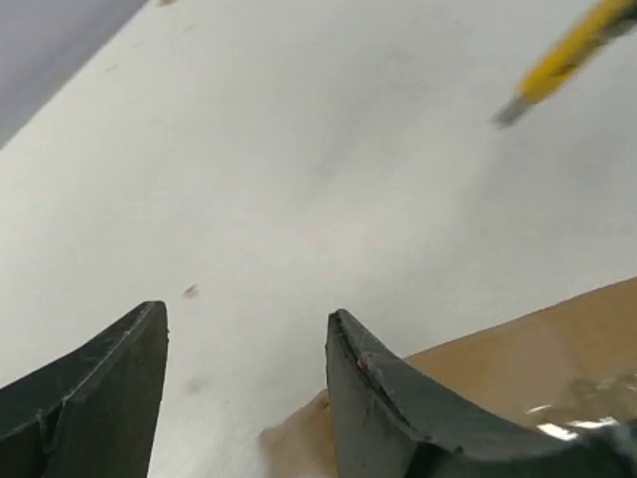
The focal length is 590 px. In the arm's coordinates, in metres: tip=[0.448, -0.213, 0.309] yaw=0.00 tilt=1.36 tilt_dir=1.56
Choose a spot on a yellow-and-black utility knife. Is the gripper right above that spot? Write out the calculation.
Yellow-and-black utility knife: at (594, 24)
Going straight down, the gripper lands at: (236, 466)
Error right in the image ~ 0.133 m
Error up in the image ~ 0.131 m
Image right, in the arm's axes = (cos(yaw), sin(yaw)) = (cos(0.00), sin(0.00)) = (1.000, 0.000)
Image up, in the arm's axes = (-sin(yaw), cos(yaw)) = (0.000, 1.000)
Move = error right * image right + error up * image up = 0.133 * (1.000, 0.000) + 0.131 * (0.000, 1.000) = (0.133, 0.131) m
Target = tip + move = (0.448, -0.213) + (0.133, 0.131) = (0.581, -0.082) m
Length of the move = sqrt(0.133**2 + 0.131**2) = 0.187 m
Lined up (within 0.02 m)? 0.187 >= 0.02, so no
